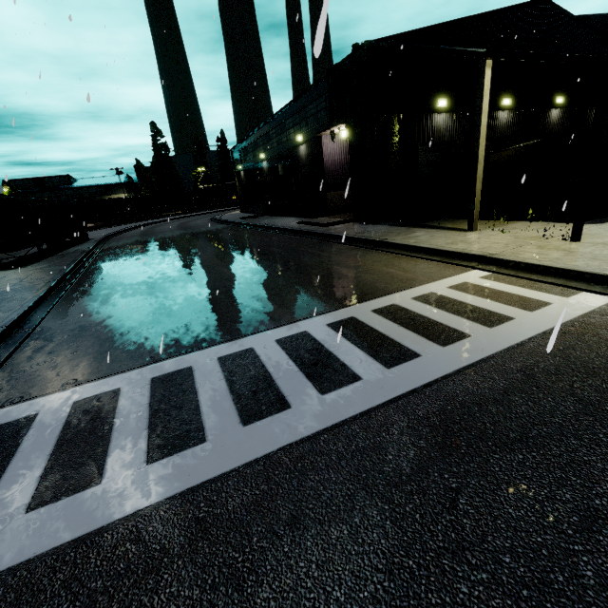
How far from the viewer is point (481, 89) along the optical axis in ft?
31.9

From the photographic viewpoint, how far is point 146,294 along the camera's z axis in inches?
370

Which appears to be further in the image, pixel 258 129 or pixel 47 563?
pixel 258 129

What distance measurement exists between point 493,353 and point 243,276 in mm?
7586

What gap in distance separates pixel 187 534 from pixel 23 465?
2380mm

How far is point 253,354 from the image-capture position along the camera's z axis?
516 cm

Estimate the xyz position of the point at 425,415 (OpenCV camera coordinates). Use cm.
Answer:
(136, 125, 341)

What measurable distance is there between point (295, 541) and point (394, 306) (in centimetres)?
481

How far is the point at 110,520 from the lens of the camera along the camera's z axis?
2.69 metres

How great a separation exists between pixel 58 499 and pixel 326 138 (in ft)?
67.7

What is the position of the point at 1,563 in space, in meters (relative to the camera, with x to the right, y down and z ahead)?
(-2.44, 2.10, 2.46)

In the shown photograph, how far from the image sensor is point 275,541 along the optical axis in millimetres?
2373

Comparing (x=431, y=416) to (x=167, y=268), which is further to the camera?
(x=167, y=268)

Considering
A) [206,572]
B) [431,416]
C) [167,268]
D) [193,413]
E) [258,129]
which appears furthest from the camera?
[258,129]

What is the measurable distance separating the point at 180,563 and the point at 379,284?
6.63 metres

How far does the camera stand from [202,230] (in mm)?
27234

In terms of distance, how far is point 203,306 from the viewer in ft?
25.5

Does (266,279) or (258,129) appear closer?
(266,279)

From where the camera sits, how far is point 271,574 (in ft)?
7.12

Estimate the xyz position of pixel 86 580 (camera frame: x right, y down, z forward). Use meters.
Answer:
(-1.62, 2.07, 2.27)

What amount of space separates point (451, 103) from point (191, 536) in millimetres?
20723

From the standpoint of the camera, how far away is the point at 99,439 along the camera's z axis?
12.0ft

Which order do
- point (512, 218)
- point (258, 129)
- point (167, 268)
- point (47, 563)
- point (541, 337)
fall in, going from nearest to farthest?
point (47, 563)
point (541, 337)
point (167, 268)
point (512, 218)
point (258, 129)
